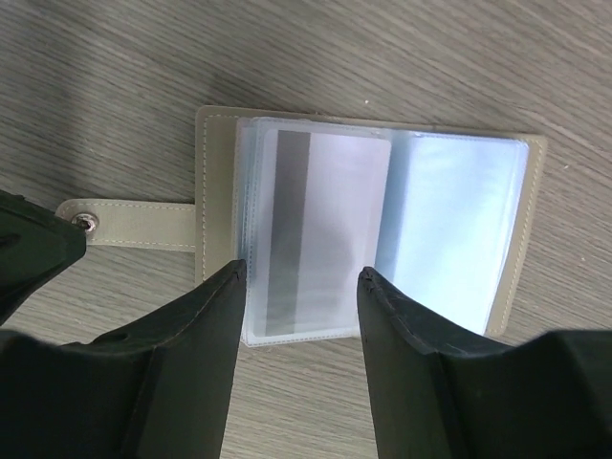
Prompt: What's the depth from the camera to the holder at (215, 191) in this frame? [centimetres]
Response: Roughly 16.2 cm.

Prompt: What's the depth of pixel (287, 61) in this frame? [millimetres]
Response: Roughly 152 mm from the viewpoint.

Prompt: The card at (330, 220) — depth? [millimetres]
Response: 157 mm or so.

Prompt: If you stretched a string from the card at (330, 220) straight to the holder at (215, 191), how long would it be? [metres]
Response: About 0.051 m apart.

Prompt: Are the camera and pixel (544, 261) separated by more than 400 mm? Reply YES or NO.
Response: NO

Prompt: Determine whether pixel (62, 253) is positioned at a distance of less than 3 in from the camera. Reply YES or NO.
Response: NO

